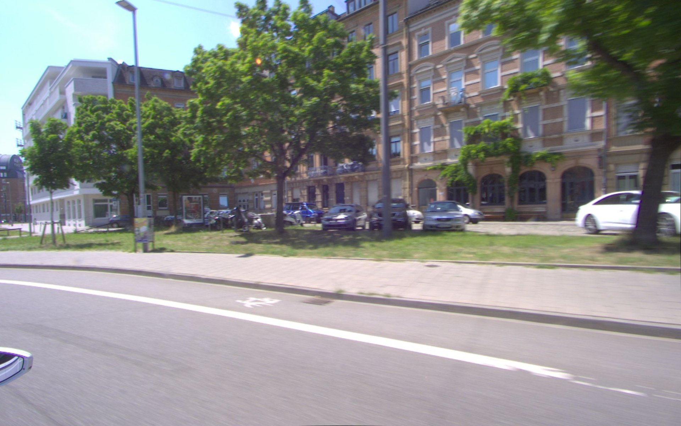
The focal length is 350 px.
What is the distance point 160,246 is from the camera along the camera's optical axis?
1393 centimetres

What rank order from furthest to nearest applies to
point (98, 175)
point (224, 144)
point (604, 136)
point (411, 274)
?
point (98, 175) > point (604, 136) > point (224, 144) > point (411, 274)

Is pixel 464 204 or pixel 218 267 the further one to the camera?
pixel 464 204

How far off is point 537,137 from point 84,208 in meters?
49.4

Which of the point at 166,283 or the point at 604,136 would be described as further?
the point at 604,136

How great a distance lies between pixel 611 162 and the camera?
20681 mm

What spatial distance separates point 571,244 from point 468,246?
8.77ft

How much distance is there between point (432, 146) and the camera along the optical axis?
28064mm

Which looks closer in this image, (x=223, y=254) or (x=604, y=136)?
(x=223, y=254)

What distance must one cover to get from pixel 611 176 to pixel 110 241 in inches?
1117

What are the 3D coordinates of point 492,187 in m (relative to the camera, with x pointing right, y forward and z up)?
(11.03, 25.40, 2.26)

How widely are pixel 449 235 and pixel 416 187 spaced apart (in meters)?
16.9

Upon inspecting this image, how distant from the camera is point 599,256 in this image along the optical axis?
304 inches

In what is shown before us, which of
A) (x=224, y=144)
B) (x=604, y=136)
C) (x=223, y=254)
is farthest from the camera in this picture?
(x=604, y=136)

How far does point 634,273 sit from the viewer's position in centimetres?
649

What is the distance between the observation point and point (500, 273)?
722cm

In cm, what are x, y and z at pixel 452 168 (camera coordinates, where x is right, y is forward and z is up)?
(859, 2674, 375)

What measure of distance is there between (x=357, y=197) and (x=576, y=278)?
27305mm

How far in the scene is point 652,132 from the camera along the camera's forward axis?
23.0 feet

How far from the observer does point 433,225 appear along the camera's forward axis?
44.6ft

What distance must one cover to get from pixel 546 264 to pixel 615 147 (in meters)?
18.2

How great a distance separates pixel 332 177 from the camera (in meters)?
34.8

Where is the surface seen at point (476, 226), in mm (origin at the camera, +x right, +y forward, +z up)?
(8066, 20644, -384)
